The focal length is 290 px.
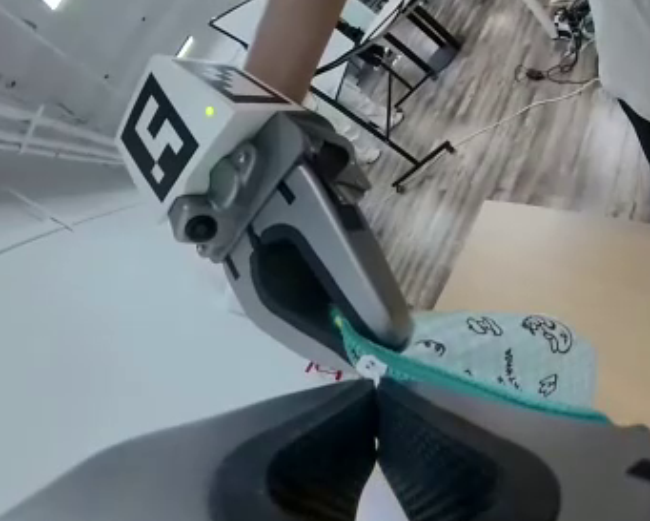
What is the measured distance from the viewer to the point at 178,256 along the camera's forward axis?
2.57 m

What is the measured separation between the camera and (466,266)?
0.45 metres

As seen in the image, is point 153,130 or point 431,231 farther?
point 431,231

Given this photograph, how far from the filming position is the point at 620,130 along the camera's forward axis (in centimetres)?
81.2

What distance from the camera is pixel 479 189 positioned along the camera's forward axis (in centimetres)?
150.7

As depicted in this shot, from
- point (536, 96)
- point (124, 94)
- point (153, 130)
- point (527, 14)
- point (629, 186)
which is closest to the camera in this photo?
point (153, 130)

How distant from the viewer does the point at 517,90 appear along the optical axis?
4.720 feet

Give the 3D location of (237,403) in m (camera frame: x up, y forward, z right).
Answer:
(-0.620, 1.194, -0.390)

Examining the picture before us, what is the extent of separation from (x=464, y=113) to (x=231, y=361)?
7.398ft

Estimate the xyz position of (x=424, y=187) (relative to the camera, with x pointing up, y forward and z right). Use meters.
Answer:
(0.528, 1.968, 0.715)

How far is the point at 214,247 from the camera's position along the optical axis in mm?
170

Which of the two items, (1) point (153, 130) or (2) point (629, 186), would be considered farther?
(2) point (629, 186)

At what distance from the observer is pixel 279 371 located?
159.1cm

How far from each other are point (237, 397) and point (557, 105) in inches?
87.39

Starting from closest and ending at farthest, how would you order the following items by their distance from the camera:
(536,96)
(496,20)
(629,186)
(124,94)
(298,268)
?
1. (298,268)
2. (629,186)
3. (536,96)
4. (496,20)
5. (124,94)

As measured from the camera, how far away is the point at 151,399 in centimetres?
97.9

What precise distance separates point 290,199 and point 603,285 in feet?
1.15

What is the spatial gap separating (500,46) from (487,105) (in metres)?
0.70

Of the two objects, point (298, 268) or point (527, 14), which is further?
point (527, 14)

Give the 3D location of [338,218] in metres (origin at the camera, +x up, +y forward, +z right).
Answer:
(0.019, 0.130, 0.006)

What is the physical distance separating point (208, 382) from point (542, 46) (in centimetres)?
283.5

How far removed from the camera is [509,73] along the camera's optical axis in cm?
154.0

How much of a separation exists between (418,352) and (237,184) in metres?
0.12
